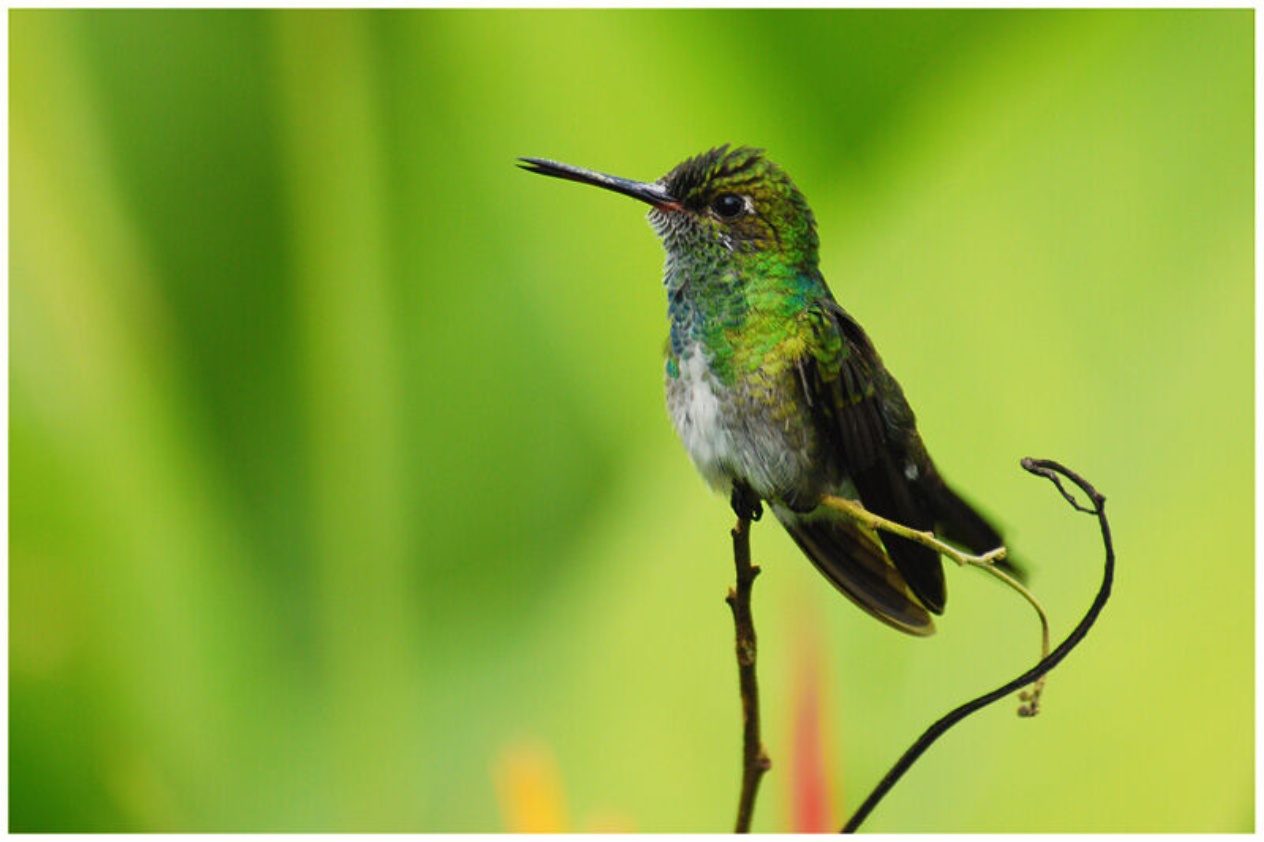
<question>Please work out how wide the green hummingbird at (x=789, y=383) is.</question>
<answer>0.03 m.</answer>
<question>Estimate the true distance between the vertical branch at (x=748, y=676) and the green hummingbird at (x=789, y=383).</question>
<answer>0.05 m.</answer>
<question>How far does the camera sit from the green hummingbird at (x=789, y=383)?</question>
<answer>0.31 m.</answer>
